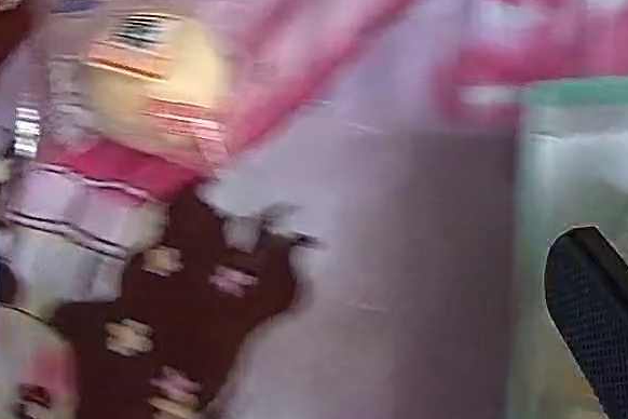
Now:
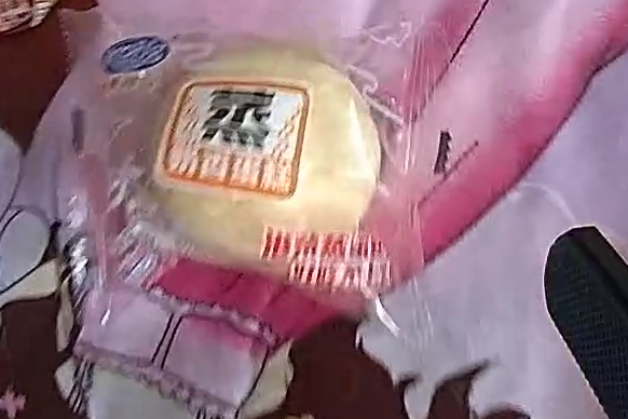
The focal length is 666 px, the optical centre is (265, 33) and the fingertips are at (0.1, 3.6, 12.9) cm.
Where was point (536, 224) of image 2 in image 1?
[321, 121]
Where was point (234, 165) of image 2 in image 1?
[135, 89]
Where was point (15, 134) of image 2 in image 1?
out of view
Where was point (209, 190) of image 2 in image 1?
[116, 104]
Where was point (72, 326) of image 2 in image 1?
[9, 203]
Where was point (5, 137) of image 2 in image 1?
out of view
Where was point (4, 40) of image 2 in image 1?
out of view
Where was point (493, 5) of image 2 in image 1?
out of view
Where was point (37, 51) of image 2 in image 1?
[5, 26]
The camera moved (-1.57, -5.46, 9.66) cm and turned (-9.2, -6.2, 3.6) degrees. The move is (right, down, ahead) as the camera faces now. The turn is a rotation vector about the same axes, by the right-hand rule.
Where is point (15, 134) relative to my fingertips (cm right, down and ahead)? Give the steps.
Same point in image 1: out of view, so can't triangulate
Depth by eye ≈ 21.5 cm
Right of the camera ≈ -8.6 cm
Down from the camera ≈ 3.4 cm
Offset = (right, down, depth) − fingertips = (-8.6, 3.4, 21.5) − (0.1, 3.6, 12.9) = (-8.7, -0.2, 8.6) cm
Between the fingers? no
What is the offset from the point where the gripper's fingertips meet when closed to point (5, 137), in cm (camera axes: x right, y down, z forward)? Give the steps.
Same point in image 1: out of view, so can't triangulate
Depth by eye ≈ 21.6 cm
Right of the camera ≈ -9.0 cm
Down from the camera ≈ 3.6 cm
Offset = (right, down, depth) − fingertips = (-9.0, 3.6, 21.6) − (0.1, 3.6, 12.9) = (-9.1, 0.0, 8.7) cm
Between the fingers? no
